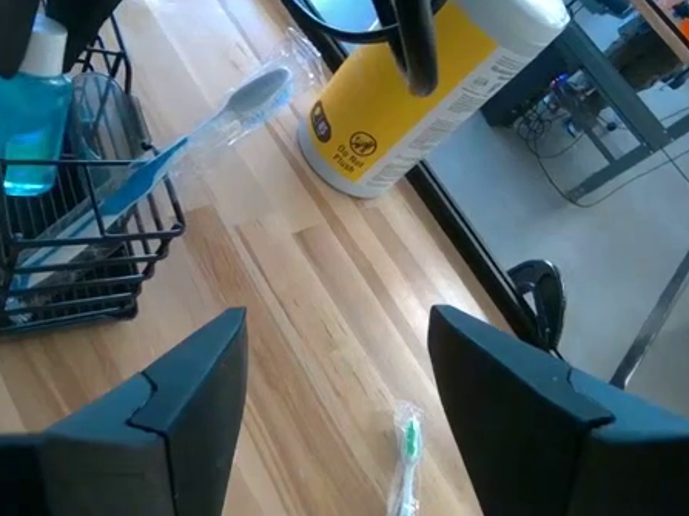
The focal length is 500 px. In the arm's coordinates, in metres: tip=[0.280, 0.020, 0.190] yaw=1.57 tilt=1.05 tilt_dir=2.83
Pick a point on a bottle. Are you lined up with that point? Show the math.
Bottle: pixel (28, 97)
Spot straight below the gripper: (137, 470)
Gap right in the picture ≈ -0.097 m
Gap up in the picture ≈ 0.134 m
Picture right, in the arm's axes = (cos(yaw), sin(yaw)) = (cos(1.57), sin(1.57)) = (0.001, 1.000)
Picture up, in the arm's axes = (-sin(yaw), cos(yaw)) = (-1.000, 0.001)
Move = gap right × picture right + gap up × picture up = -0.097 × (0.001, 1.000) + 0.134 × (-1.000, 0.001) = (-0.134, -0.097) m
Goal = tip + move = (0.280, 0.020) + (-0.134, -0.097) = (0.146, -0.077) m
Distance to move = √((-0.134)² + (-0.097)²) = 0.165 m
Lined up (within 0.02 m)? 0.165 ≥ 0.02, so no
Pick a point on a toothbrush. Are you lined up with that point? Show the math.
Toothbrush: pixel (264, 94)
Spot straight below the gripper: (137, 470)
Gap right in the picture ≈ -0.004 m
Gap up in the picture ≈ 0.131 m
Picture right, in the arm's axes = (cos(yaw), sin(yaw)) = (cos(1.57), sin(1.57)) = (0.001, 1.000)
Picture up, in the arm's axes = (-sin(yaw), cos(yaw)) = (-1.000, 0.001)
Move = gap right × picture right + gap up × picture up = -0.004 × (0.001, 1.000) + 0.131 × (-1.000, 0.001) = (-0.131, -0.004) m
Goal = tip + move = (0.280, 0.020) + (-0.131, -0.004) = (0.149, 0.016) m
Distance to move = √((-0.131)² + (-0.004)²) = 0.131 m
Lined up (within 0.02 m)? 0.131 ≥ 0.02, so no
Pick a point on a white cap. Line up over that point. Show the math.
White cap: pixel (40, 63)
Spot straight below the gripper: (137, 470)
Gap right in the picture ≈ -0.095 m
Gap up in the picture ≈ 0.141 m
Picture right, in the arm's axes = (cos(yaw), sin(yaw)) = (cos(1.57), sin(1.57)) = (0.001, 1.000)
Picture up, in the arm's axes = (-sin(yaw), cos(yaw)) = (-1.000, 0.001)
Move = gap right × picture right + gap up × picture up = -0.095 × (0.001, 1.000) + 0.141 × (-1.000, 0.001) = (-0.141, -0.095) m
Goal = tip + move = (0.280, 0.020) + (-0.141, -0.095) = (0.139, -0.075) m
Distance to move = √((-0.141)² + (-0.095)²) = 0.170 m
Lined up before moving (within 0.02 m)? 0.170 ≥ 0.02, so no
